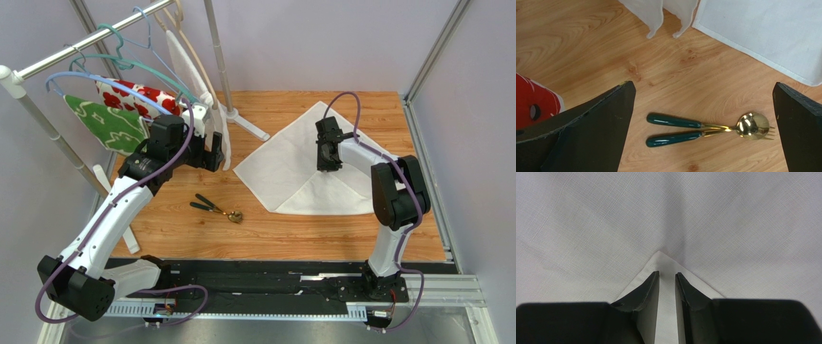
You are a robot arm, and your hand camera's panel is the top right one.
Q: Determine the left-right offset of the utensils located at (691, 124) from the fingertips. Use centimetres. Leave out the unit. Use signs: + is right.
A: -2.0
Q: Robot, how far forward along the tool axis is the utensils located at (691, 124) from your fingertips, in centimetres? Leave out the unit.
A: 8.0
